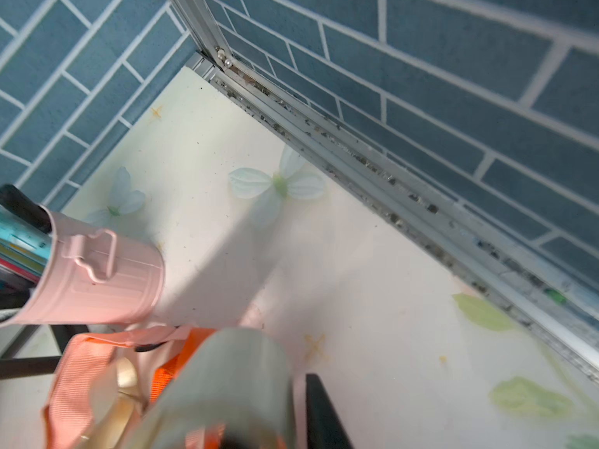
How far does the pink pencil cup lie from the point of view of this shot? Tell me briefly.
Estimated at 23.3 centimeters.
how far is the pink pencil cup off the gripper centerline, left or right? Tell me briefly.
Approximately 15.7 centimeters to the left.
